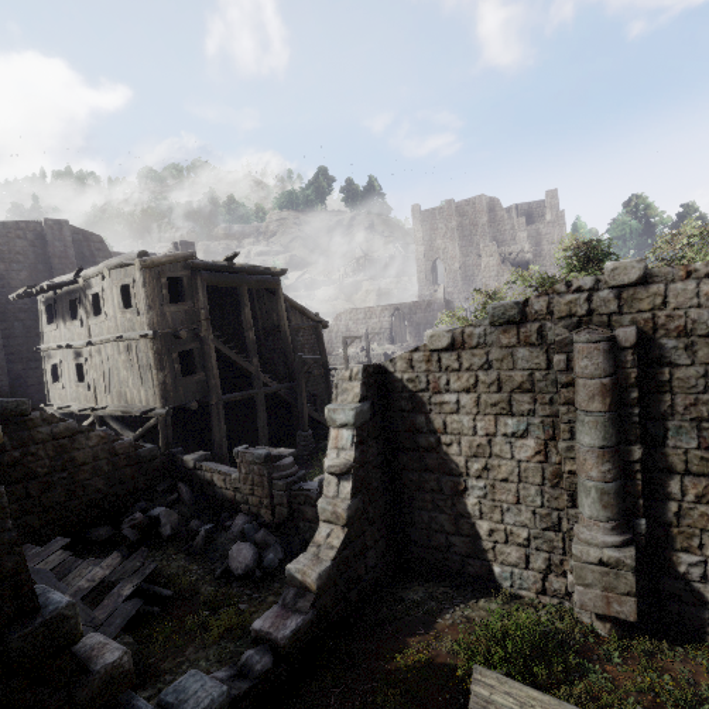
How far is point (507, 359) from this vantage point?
9.18m

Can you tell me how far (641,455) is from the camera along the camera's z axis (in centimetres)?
773

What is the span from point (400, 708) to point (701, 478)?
6254 mm

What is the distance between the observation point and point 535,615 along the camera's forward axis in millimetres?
8815

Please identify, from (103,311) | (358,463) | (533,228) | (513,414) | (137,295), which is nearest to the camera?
(513,414)

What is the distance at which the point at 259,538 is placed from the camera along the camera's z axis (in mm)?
12369

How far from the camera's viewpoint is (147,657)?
8775 millimetres

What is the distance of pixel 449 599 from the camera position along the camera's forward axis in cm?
969

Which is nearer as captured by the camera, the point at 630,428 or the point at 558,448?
the point at 630,428

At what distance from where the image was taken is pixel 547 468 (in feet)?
29.4

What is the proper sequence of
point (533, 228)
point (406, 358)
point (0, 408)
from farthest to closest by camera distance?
point (533, 228)
point (0, 408)
point (406, 358)

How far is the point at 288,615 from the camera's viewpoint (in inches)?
324

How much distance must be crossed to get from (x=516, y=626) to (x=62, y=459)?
12.9m

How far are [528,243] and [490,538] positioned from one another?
5257cm

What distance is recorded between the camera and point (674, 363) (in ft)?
25.0

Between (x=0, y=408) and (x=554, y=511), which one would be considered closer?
(x=554, y=511)

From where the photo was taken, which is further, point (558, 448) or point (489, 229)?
point (489, 229)

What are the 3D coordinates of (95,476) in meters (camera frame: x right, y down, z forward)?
(-8.08, 3.84, 14.17)

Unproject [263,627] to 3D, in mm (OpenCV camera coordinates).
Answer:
(-1614, 4874, 7950)

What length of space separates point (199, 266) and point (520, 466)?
46.7 feet

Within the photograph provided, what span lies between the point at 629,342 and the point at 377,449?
5.63m

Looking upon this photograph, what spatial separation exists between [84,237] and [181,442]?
1740 cm

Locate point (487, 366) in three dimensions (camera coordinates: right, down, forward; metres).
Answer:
(2.81, 0.26, 9.43)
